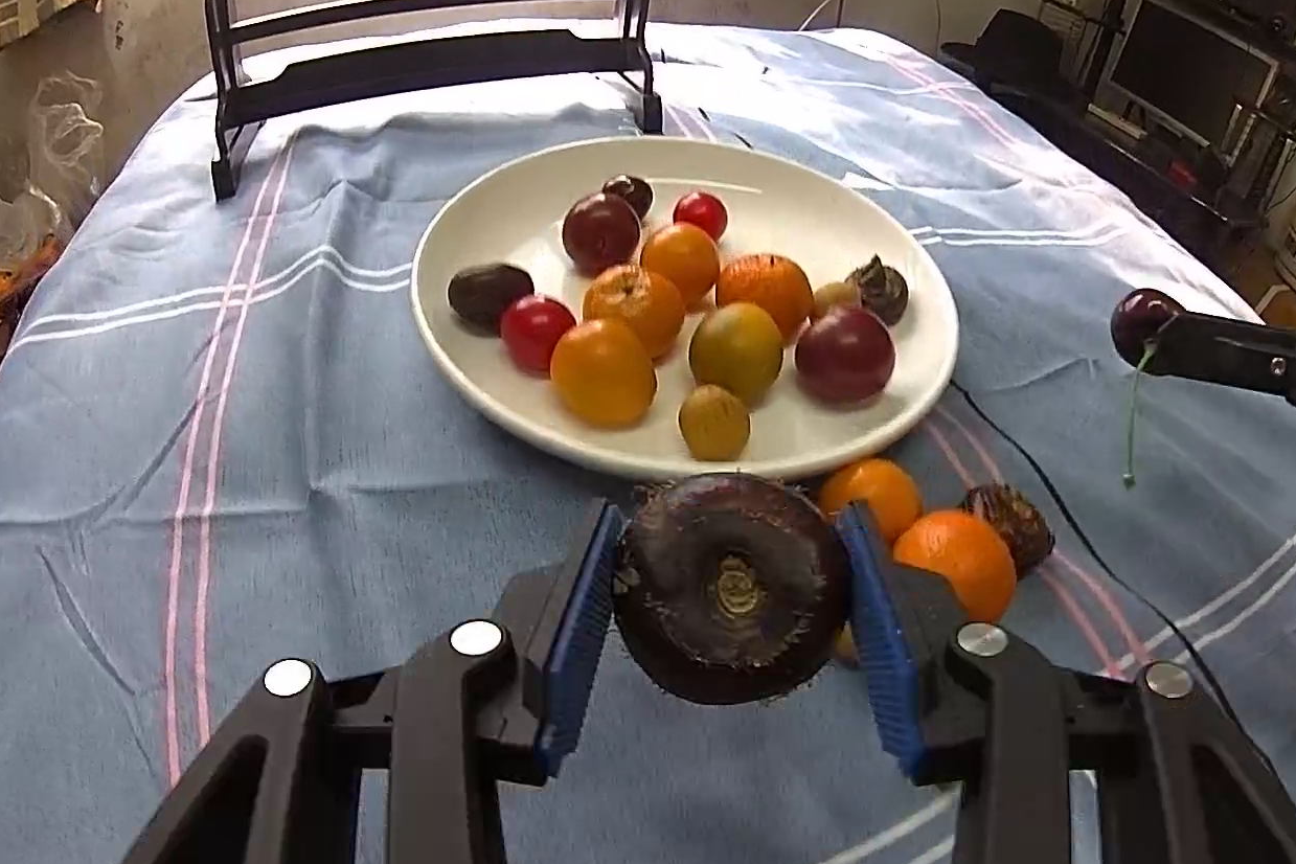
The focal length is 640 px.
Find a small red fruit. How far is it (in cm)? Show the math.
Location: (533, 320)
Opposite edges: (514, 361), (550, 298)
Size in the image = √((550 − 514)² + (361 − 298)²) = 73 px
Actual size ≈ 2.9 cm
Distance = focal length × actual size / size in the image = 640 × 2.9 / 73 = 25.4 cm
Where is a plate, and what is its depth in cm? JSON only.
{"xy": [783, 207], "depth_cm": 37.9}
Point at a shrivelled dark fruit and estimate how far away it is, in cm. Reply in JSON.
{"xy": [731, 585], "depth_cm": 10.2}
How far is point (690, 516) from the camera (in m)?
0.11
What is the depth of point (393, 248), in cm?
32.1
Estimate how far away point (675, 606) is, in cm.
10.0
